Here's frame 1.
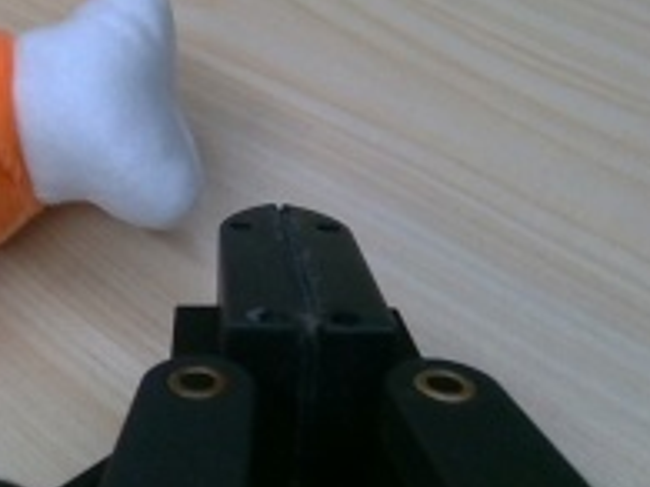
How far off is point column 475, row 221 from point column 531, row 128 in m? 0.032 m.
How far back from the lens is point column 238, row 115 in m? 0.183 m.
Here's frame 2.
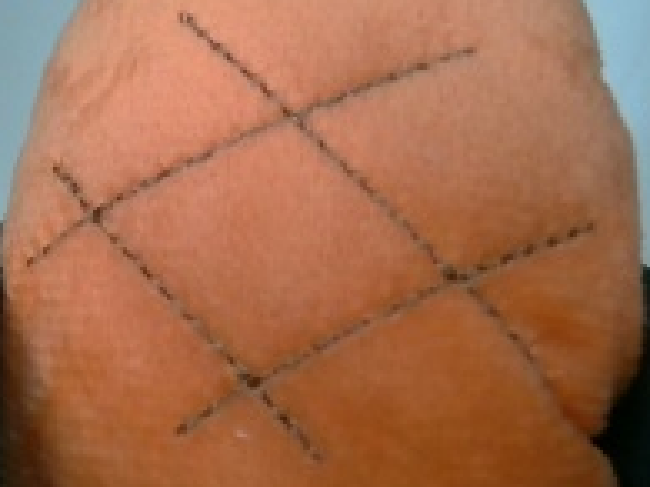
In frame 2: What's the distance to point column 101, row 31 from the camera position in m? 0.067 m.
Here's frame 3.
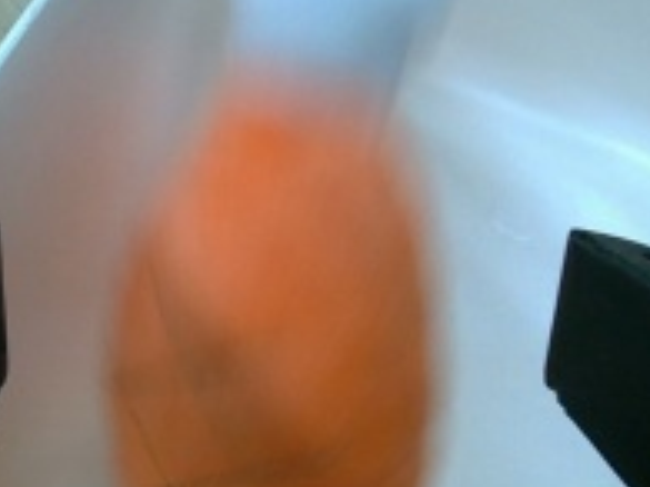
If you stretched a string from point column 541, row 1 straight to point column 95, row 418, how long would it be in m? 0.187 m.
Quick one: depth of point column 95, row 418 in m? 0.205 m.
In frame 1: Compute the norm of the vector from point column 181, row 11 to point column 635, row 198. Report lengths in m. 0.125 m.
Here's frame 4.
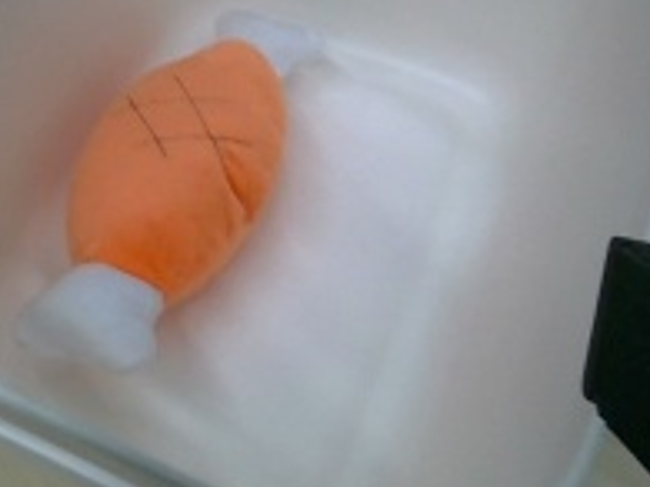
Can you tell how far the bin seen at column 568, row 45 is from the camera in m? 0.302 m.
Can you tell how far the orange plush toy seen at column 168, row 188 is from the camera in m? 0.252 m.
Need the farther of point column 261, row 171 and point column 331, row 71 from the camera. Point column 331, row 71.
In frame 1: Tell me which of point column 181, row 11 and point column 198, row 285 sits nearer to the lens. Point column 198, row 285.
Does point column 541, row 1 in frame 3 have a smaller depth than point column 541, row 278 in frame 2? Nope.
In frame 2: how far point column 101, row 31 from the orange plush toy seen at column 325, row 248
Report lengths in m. 0.030 m.
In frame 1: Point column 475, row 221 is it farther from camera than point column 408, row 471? Yep.
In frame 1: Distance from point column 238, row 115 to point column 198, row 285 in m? 0.048 m.
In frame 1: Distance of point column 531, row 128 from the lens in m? 0.190 m.
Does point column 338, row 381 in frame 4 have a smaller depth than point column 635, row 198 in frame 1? Nope.
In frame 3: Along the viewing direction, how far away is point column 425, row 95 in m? 0.273 m.
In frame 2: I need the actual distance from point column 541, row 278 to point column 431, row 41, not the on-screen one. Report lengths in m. 0.022 m.
